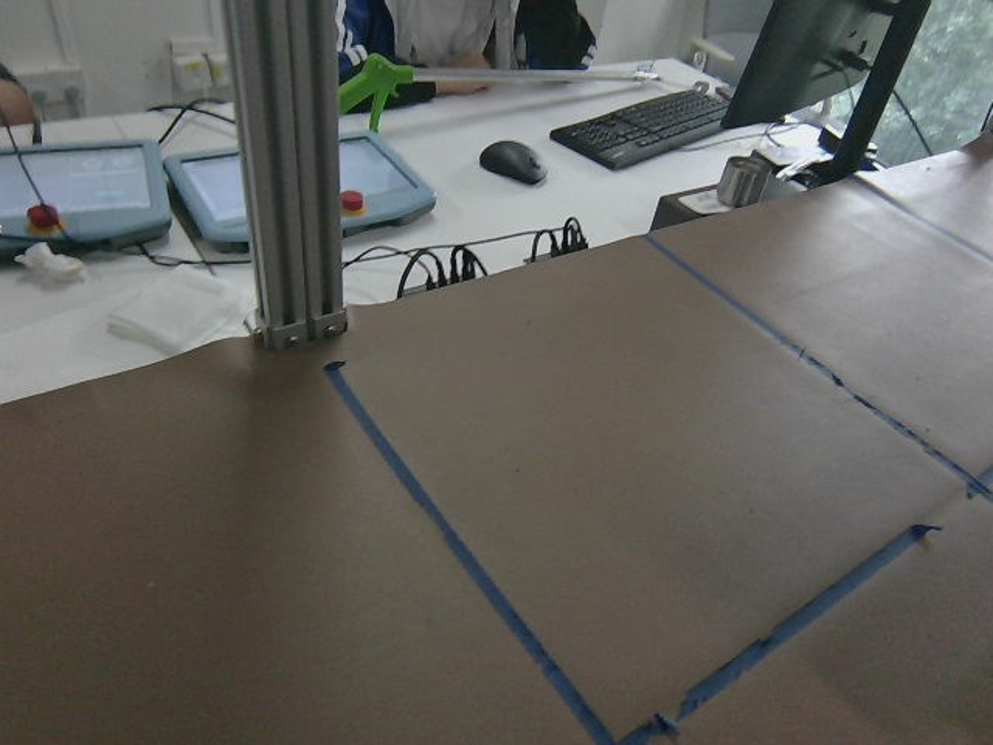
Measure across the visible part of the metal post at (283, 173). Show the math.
Real size ≈ 5.6 cm
Opposite edges: (243, 175), (338, 171)
Apparent size = sqrt((338 - 243)^2 + (175 - 171)^2) = 95 px
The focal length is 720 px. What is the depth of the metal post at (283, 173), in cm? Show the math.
Distance from the camera = focal length * real size / apparent size = 720 * 5.6 / 95 = 42.4 cm
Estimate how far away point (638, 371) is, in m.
0.55
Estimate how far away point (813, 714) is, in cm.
42.1
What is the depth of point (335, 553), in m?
0.42
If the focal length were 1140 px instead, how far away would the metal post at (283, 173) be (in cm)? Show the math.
Distance from the camera = focal length * real size / apparent size = 1140 * 5.6 / 95 = 67.2 cm
